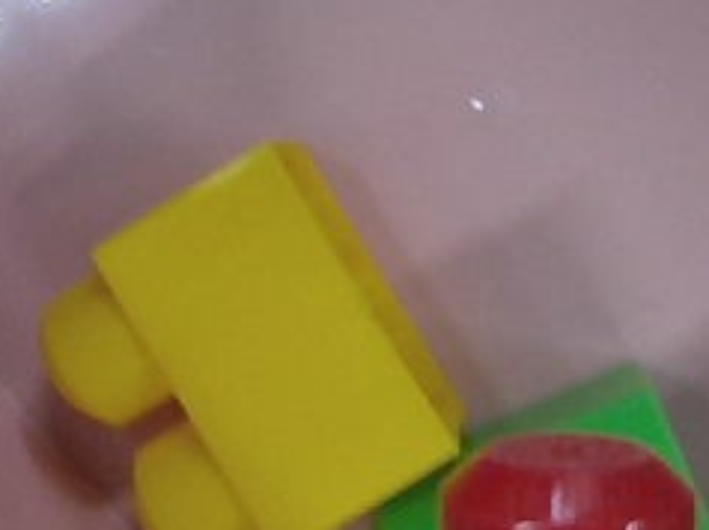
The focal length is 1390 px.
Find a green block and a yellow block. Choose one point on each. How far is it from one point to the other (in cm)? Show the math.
Green block: pixel (618, 403), depth ≈ 24.3 cm
Yellow block: pixel (260, 311), depth ≈ 24.2 cm
Offset across the image ≈ 6.5 cm
Depth offset = 24.3 − 24.2 = 0.1 cm
Distance = √(offset across the image² + depth offset²) = √(6.5² + 0.1²) = 6.5 cm
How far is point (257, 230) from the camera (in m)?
0.242
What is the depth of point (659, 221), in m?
0.273
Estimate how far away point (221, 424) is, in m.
0.243
